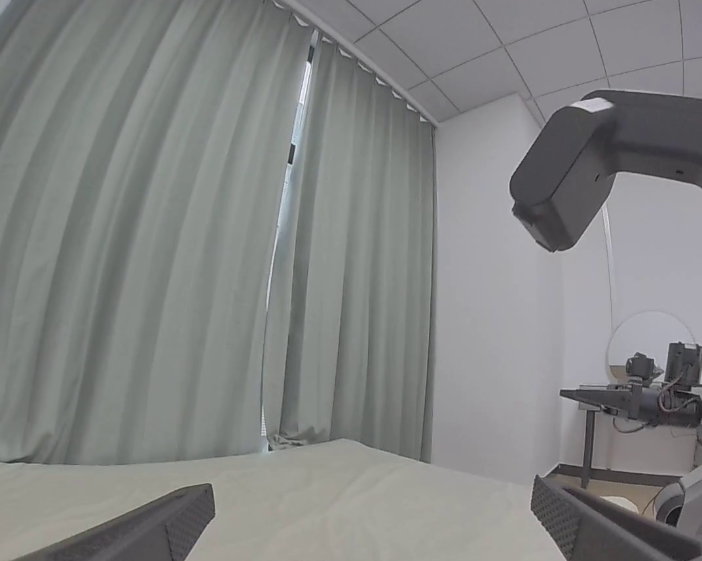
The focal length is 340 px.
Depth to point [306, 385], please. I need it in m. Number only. 1.68
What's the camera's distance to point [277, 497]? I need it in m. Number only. 0.95
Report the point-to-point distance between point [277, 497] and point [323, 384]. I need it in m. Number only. 0.83
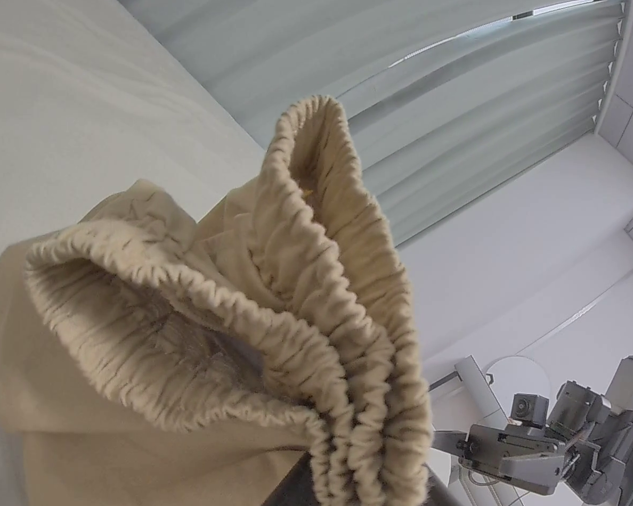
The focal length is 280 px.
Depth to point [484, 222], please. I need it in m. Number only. 1.95
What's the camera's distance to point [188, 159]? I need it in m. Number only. 0.49
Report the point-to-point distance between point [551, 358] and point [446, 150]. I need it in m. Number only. 2.07
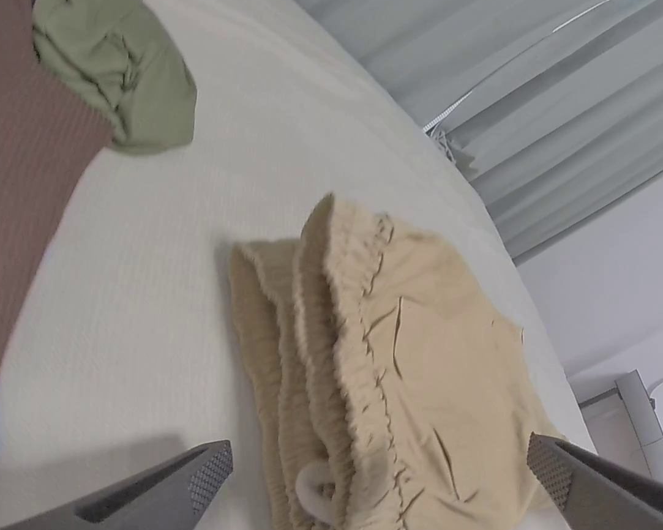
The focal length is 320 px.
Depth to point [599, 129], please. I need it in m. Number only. 1.21
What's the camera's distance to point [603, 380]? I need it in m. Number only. 1.69
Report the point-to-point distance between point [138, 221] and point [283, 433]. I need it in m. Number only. 0.11
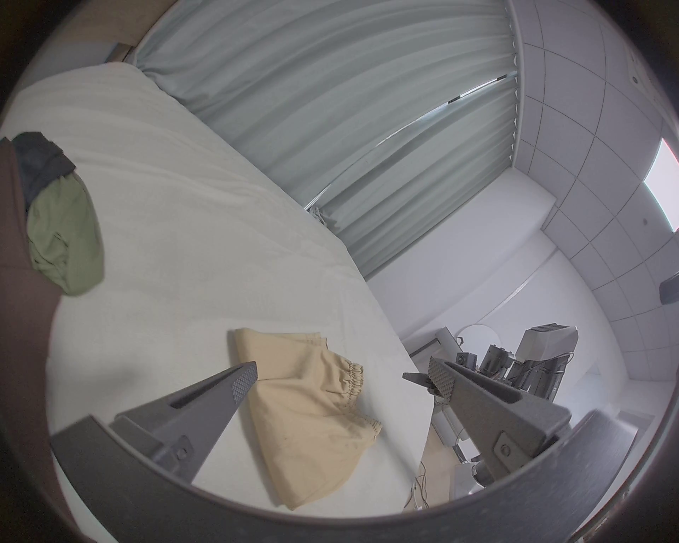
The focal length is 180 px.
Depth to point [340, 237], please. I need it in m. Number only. 1.73
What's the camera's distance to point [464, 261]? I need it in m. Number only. 1.84
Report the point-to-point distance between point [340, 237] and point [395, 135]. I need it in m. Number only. 0.99
